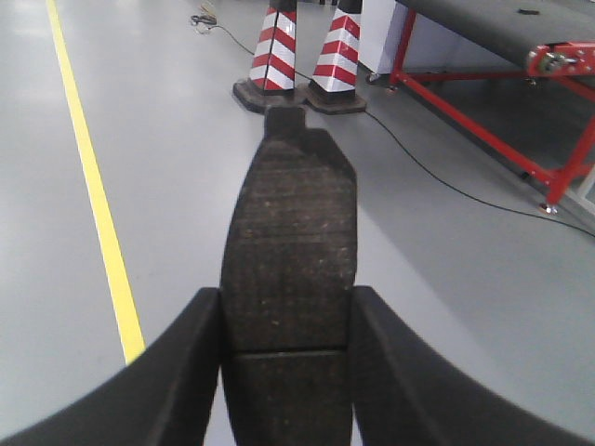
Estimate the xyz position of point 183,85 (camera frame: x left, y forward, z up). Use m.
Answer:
(0.592, 2.658, 0.678)

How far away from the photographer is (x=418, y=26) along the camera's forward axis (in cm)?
290.1

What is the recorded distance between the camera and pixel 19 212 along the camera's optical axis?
1622 millimetres

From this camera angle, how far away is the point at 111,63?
8.992 ft

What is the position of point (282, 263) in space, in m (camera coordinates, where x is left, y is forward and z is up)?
(0.001, 0.112, -0.015)

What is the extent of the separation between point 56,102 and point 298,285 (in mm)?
2490

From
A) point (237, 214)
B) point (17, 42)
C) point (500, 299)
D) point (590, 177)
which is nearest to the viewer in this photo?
point (237, 214)

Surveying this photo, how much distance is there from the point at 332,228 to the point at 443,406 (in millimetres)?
48

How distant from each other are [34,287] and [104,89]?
4.595 feet

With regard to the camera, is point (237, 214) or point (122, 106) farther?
point (122, 106)

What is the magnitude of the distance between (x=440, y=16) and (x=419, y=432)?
1.989 metres

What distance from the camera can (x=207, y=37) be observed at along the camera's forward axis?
11.053 ft

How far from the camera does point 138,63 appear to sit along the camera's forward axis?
9.189 feet

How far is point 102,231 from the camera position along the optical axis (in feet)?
5.276

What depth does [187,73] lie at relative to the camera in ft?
9.186

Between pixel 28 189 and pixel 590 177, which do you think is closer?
pixel 28 189

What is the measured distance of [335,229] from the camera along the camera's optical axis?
11.2 centimetres

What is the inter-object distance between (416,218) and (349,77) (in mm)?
1087

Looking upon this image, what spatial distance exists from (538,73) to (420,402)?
5.589 ft

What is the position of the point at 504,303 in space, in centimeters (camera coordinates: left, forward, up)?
(-78.4, 165.3, -36.2)

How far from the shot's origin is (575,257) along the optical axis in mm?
1928

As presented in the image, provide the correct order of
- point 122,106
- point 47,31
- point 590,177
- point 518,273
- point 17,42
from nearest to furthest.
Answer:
1. point 518,273
2. point 590,177
3. point 122,106
4. point 17,42
5. point 47,31
